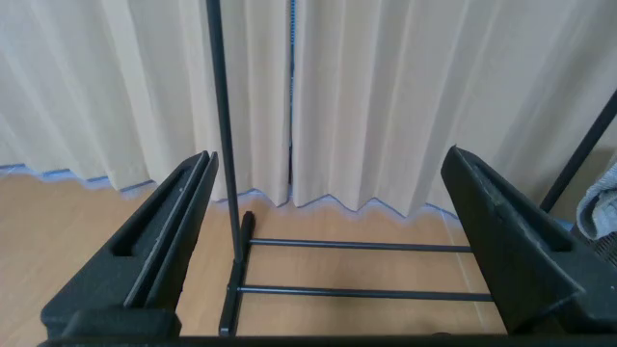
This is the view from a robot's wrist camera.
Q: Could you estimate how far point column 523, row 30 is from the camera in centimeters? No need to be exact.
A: 72 cm
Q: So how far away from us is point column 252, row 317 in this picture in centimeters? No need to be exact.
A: 77 cm
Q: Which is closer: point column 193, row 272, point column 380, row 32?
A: point column 380, row 32
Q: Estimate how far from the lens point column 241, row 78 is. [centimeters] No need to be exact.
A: 86 cm
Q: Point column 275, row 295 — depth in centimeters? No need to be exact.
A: 82 cm
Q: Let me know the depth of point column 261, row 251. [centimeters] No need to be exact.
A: 93 cm
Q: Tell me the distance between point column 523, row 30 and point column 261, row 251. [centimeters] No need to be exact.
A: 87 cm
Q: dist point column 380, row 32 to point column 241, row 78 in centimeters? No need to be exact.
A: 38 cm
